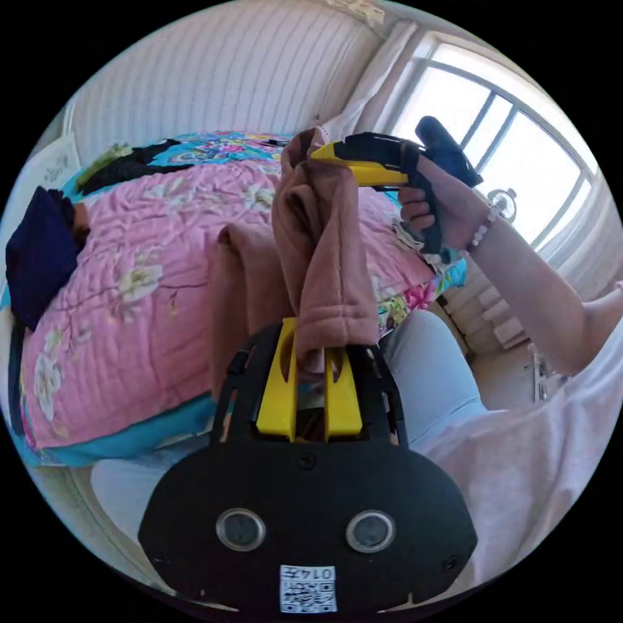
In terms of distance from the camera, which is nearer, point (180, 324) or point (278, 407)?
point (278, 407)

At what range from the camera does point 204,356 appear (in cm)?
21.8

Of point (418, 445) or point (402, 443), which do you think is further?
point (418, 445)

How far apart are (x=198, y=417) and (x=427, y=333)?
448mm

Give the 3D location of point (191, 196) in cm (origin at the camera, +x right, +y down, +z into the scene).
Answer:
(-35.0, -33.9, 37.5)

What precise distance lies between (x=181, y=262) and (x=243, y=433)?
1.088 feet

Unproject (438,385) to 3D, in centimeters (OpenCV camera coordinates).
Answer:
(20.6, 11.4, 25.2)

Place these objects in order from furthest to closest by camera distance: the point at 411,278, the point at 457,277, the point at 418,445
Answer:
1. the point at 457,277
2. the point at 411,278
3. the point at 418,445

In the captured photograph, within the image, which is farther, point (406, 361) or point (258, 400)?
point (406, 361)

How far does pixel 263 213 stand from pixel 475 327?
1.803 metres

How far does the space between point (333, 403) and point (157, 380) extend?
24.8 cm

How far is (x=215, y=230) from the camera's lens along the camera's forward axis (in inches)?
13.18

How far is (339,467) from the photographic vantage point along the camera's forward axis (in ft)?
0.143

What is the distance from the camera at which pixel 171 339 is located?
8.17 inches

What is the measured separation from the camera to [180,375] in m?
0.195

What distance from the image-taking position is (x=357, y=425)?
6.1cm

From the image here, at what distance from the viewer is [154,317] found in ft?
0.686

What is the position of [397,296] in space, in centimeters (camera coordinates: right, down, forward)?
(20.9, -5.4, 43.4)

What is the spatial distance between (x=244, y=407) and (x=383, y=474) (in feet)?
0.184

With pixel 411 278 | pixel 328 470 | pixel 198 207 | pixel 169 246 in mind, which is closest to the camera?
pixel 328 470

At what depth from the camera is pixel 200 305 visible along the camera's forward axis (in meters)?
0.244

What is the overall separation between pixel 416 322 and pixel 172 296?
49.7 centimetres

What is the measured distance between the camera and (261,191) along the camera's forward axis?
0.482 meters
